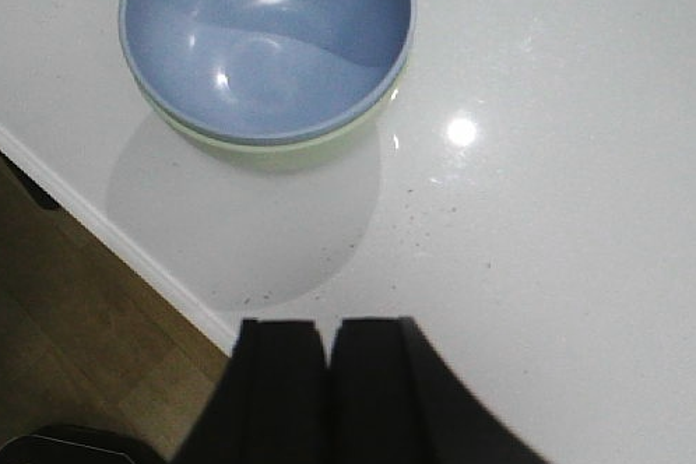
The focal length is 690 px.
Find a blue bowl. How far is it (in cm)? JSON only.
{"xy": [266, 18], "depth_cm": 36.9}
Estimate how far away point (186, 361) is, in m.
1.07
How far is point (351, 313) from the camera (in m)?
0.32
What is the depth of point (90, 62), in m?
0.39
